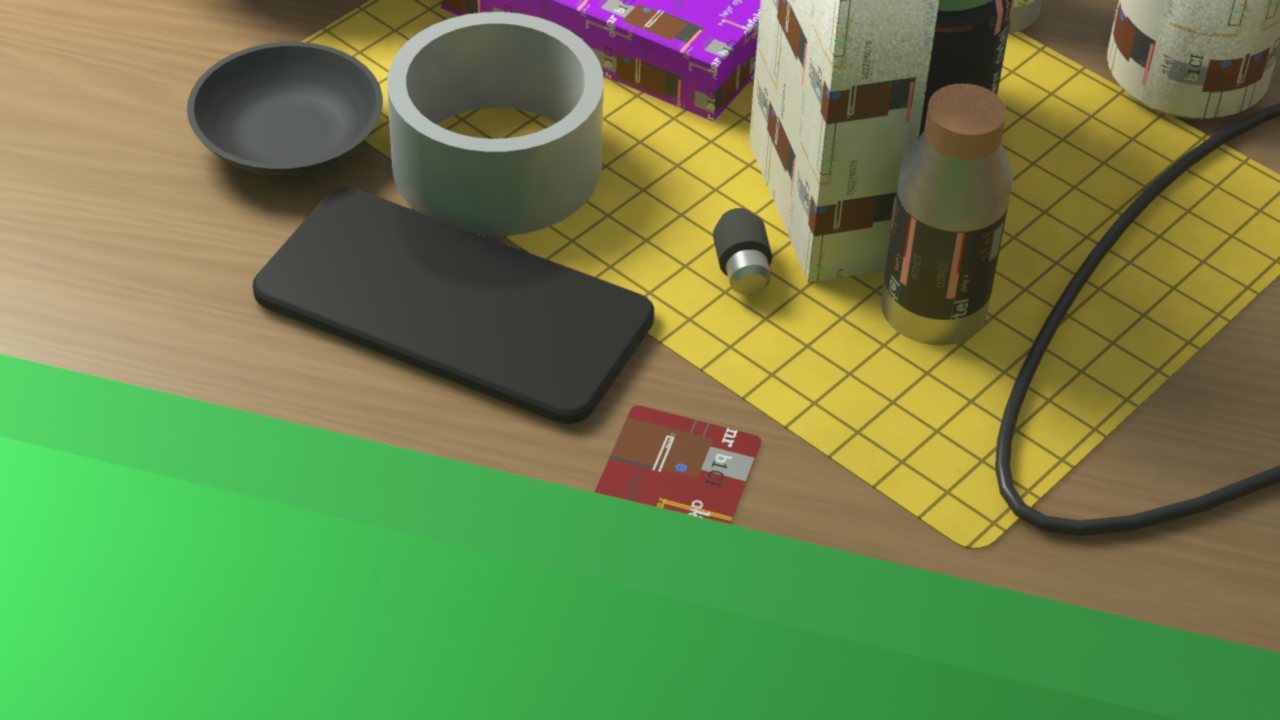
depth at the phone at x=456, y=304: 38.5 inches.
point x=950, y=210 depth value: 36.5 inches.
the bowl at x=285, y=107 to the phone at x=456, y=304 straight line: 5.9 inches.
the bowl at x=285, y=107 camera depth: 41.9 inches.
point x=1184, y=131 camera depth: 42.4 inches.
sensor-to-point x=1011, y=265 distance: 40.0 inches.
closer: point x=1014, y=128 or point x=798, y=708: Point x=798, y=708.
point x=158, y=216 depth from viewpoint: 40.2 inches.
